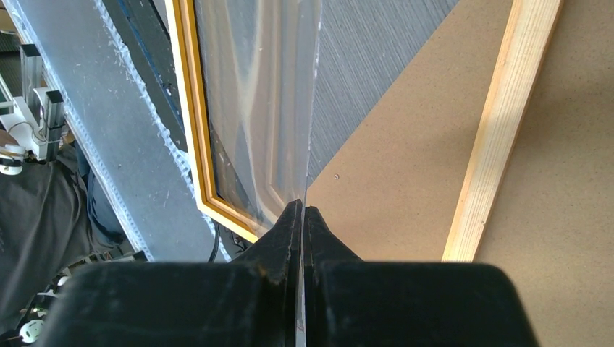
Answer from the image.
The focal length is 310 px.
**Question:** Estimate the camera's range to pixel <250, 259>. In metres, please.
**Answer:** 0.082

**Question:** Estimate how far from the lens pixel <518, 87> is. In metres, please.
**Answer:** 0.160

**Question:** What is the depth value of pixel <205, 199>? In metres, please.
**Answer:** 0.421

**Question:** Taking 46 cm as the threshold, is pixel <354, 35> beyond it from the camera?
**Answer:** nope

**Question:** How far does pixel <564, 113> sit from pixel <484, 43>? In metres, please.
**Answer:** 0.057

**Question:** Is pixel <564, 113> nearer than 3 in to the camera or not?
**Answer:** nope

